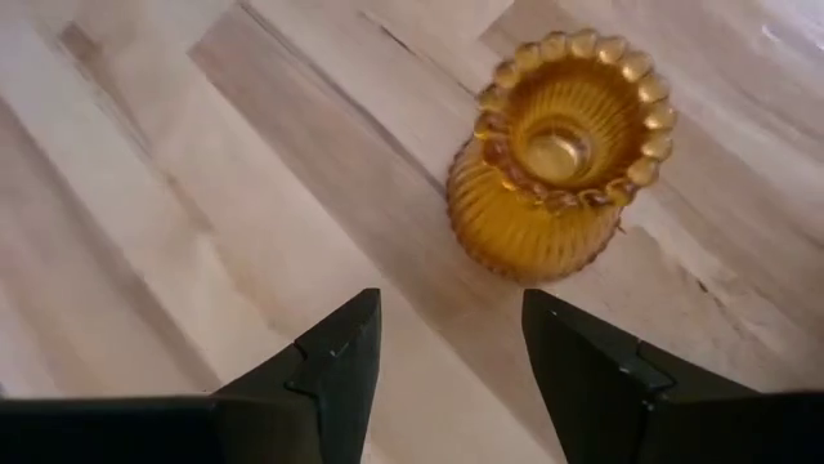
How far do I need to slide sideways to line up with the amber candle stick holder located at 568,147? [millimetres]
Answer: right 22 mm
